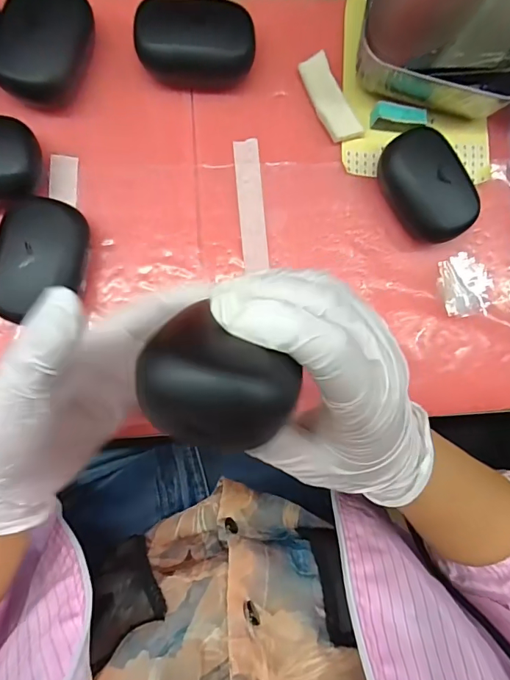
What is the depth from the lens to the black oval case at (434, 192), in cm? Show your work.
Opposite edges: (396, 136), (457, 237)
Actual size across the view ≈ 9.0 cm
Size in the image = √((457 − 396)² + (237 − 136)²) = 118 px
Focal length ≈ 420 px
Depth = focal length × actual size / size in the image = 420 × 9.0 / 118 = 32.0 cm
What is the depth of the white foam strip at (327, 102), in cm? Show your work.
Opposite edges: (308, 58), (349, 139)
Actual size across the view ≈ 7.2 cm
Size in the image = √((349 − 308)² + (139 − 58)²) = 91 px
Depth = focal length × actual size / size in the image = 420 × 7.2 / 91 = 33.2 cm
